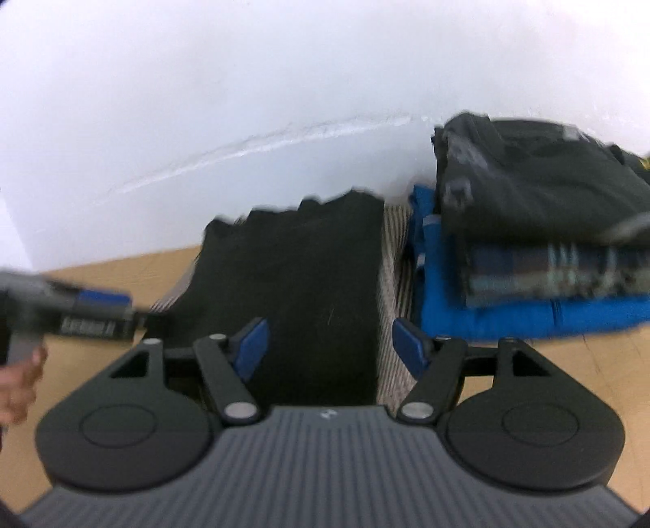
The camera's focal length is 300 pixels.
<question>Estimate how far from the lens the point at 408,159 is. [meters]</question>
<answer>0.363 m</answer>
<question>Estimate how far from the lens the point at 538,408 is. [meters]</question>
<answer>0.055 m</answer>
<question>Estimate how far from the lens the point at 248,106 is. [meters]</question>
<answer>0.325 m</answer>
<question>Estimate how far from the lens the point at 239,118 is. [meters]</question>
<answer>0.332 m</answer>
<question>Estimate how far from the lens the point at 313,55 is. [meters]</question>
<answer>0.296 m</answer>
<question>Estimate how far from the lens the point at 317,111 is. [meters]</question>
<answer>0.334 m</answer>
